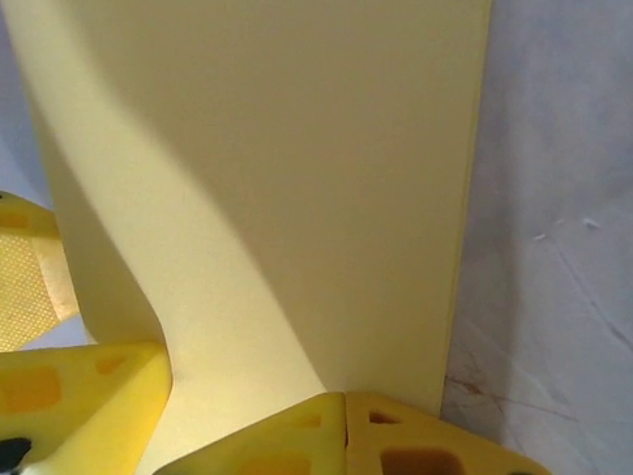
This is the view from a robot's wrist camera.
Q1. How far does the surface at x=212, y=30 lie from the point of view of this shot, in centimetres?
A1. ~8.4 centimetres

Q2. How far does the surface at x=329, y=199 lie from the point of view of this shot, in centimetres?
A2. ~7.9 centimetres

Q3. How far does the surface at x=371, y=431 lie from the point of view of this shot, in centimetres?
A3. ~7.5 centimetres

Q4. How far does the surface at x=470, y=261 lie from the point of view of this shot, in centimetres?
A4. ~6.7 centimetres

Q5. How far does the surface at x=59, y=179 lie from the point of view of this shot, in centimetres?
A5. ~13.5 centimetres

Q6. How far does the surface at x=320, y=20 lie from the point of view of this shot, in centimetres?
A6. ~6.9 centimetres

